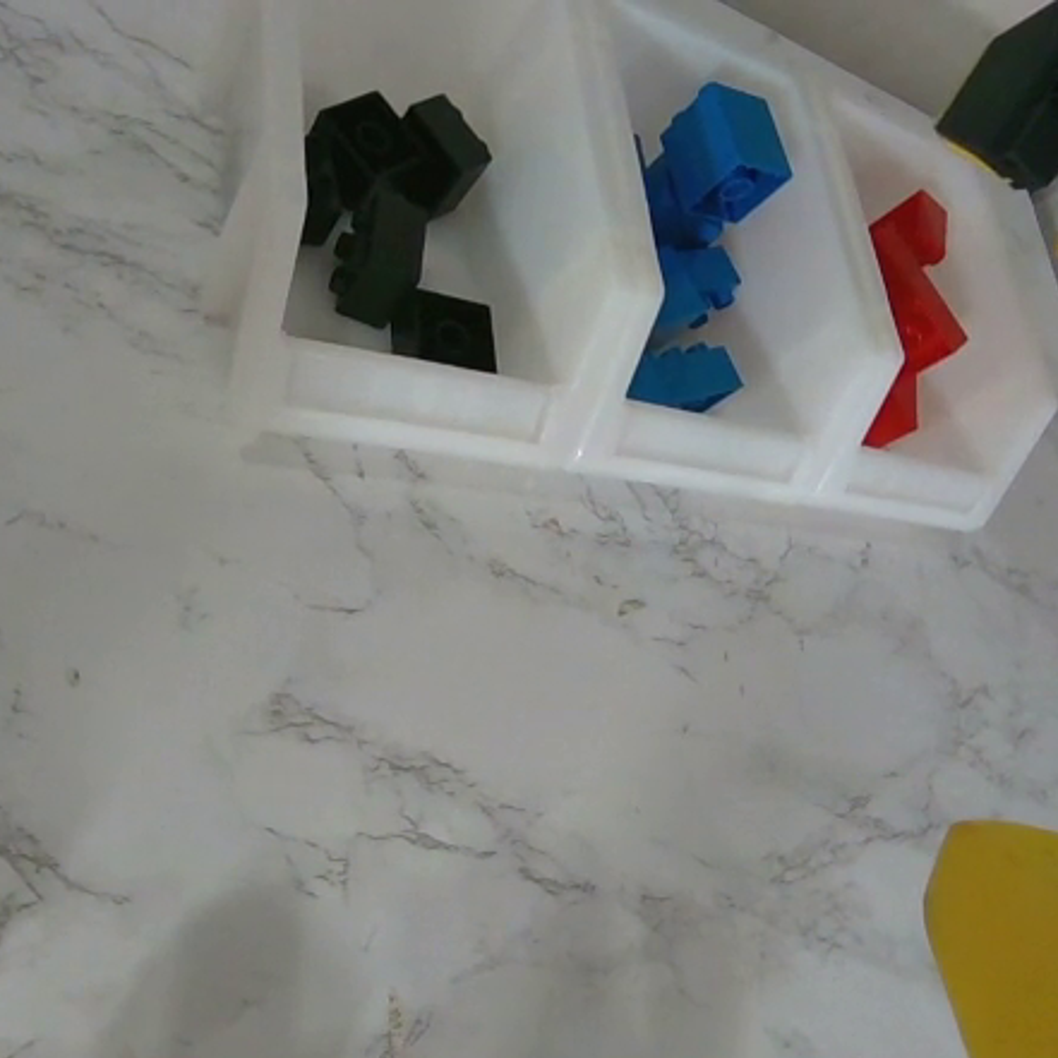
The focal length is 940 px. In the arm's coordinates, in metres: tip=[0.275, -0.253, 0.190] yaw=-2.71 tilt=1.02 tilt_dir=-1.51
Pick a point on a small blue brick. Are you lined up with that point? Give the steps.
Small blue brick: at (723, 145)
Going straight down, the gripper lands at: (106, 921)
Offset right in the image ≈ 0.173 m
Offset up in the image ≈ 0.286 m
Image right, in the arm's axes = (cos(yaw), sin(yaw)) = (cos(-2.71), sin(-2.71)) = (-0.908, -0.418)
Image up, in the arm's axes = (-sin(yaw), cos(yaw)) = (0.418, -0.908)
Move = offset right × image right + offset up × image up = 0.173 × (-0.908, -0.418) + 0.286 × (0.418, -0.908) = (-0.038, -0.332) m
New position = tip + move = (0.275, -0.253) + (-0.038, -0.332) = (0.237, -0.585) m
Length of the move = √((-0.038)² + (-0.332)²) = 0.334 m
Lined up (within 0.02 m)? 0.334 ≥ 0.02, so no
